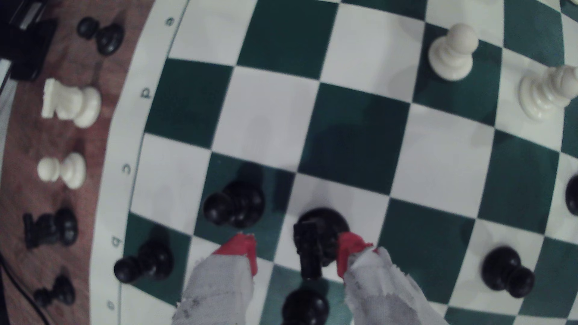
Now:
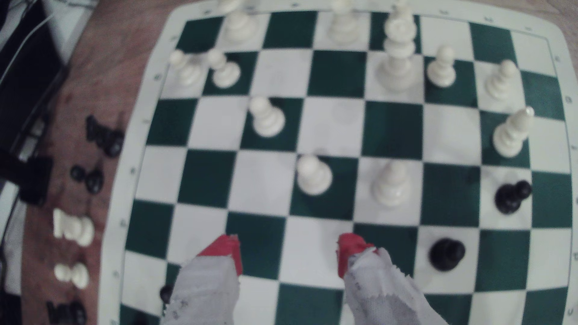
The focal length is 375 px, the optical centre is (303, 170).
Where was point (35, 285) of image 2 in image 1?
[15, 187]
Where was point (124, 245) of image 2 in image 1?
[143, 127]
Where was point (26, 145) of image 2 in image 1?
[29, 12]
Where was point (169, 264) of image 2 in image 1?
[212, 156]
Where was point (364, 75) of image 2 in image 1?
out of view
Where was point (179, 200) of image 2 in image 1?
[238, 62]
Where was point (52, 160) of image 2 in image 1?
[57, 22]
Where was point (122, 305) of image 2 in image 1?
[131, 215]
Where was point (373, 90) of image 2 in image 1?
out of view
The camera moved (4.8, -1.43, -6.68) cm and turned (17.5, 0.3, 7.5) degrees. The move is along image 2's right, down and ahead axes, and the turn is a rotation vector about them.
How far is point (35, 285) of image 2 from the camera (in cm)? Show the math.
In image 1: (15, 187)
Lens distortion: too large to triangulate
Depth by eye ~ 23.2 cm
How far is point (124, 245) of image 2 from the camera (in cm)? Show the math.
In image 1: (143, 127)
Lens distortion: too large to triangulate
Depth by eye ~ 22.6 cm
